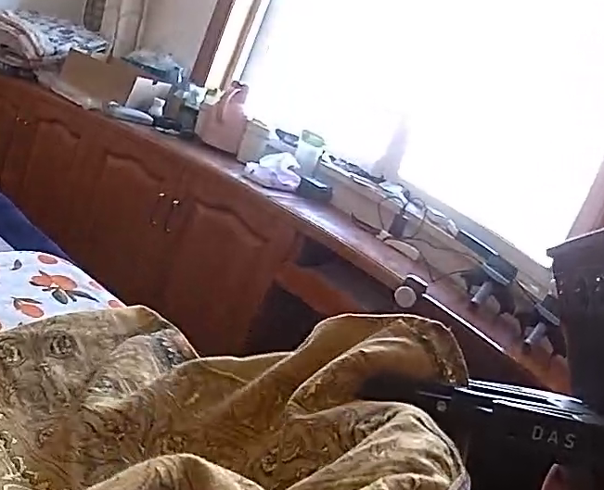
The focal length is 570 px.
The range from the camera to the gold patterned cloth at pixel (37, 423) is 0.28 meters.
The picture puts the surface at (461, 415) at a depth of 0.24 meters.
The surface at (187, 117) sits 1.90 meters from the camera.
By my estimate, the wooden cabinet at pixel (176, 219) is 1.58 meters from the camera.
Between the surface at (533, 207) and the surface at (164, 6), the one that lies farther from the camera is the surface at (164, 6).
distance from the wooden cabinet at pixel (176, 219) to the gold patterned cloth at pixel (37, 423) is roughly 1.33 meters
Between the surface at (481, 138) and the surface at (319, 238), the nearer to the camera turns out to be the surface at (319, 238).
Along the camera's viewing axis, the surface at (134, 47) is 2.07 meters out.
